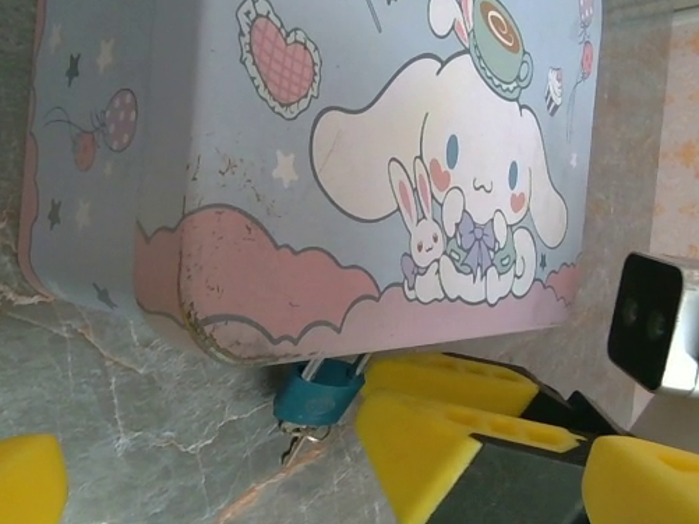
Pick the nearer of the padlock at pixel [321, 397] and point [64, 312]. Reply in plain English. When the padlock at pixel [321, 397] and point [64, 312] are compared by distance to the camera, the closer is point [64, 312].
Camera distance of point [103, 289]? Reply in plain English. The depth at point [103, 289] is 9.5 cm.
Depth of point [183, 337] from the viewer? Reply in plain English. From the look of it, point [183, 337] is 8.3 cm from the camera.
Judging from the image, how far is point [445, 450] from the padlock at pixel [321, 397]? Reply in plain English. Point [445, 450] and the padlock at pixel [321, 397] are 4.2 cm apart.
